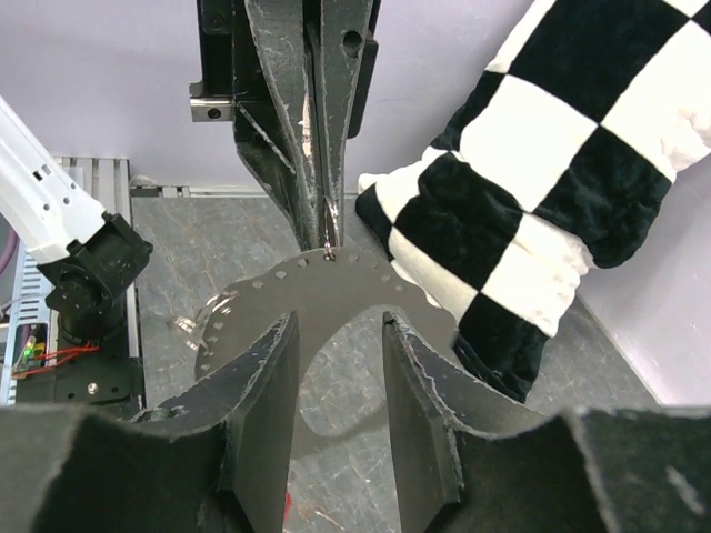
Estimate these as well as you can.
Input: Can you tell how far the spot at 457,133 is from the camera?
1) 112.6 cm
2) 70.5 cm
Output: 2) 70.5 cm
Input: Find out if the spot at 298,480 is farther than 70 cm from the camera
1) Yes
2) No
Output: 2) No
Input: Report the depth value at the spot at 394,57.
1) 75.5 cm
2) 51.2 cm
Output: 1) 75.5 cm
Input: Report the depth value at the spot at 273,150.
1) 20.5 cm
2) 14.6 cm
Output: 1) 20.5 cm
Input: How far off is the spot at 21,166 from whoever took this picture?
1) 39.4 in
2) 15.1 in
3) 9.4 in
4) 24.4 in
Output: 2) 15.1 in
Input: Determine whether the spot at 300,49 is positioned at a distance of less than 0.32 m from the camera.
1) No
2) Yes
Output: 2) Yes
